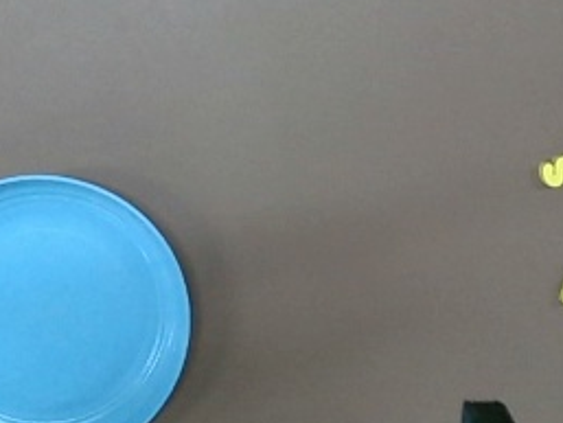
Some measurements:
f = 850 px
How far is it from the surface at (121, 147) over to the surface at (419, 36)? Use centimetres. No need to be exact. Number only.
22
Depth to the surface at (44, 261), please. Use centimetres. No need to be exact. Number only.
59
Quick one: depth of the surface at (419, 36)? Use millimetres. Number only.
589
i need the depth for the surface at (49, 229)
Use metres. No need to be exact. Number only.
0.58
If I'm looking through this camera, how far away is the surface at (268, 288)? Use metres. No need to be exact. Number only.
0.61
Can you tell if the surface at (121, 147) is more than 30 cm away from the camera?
Yes.
